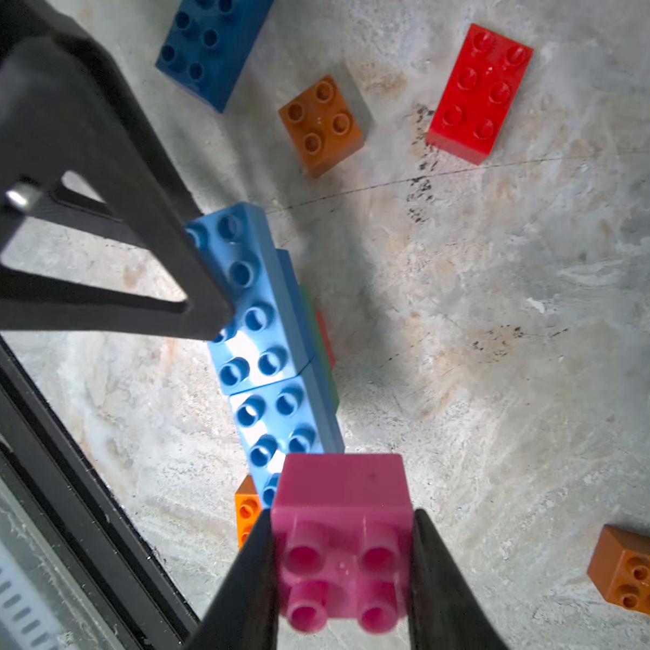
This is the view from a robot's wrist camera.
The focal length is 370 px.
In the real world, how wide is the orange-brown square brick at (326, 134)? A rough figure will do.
31 millimeters

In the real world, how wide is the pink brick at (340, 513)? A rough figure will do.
29 millimeters

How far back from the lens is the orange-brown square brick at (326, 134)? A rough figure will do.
183 millimeters

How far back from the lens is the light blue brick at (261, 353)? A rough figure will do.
140 millimeters

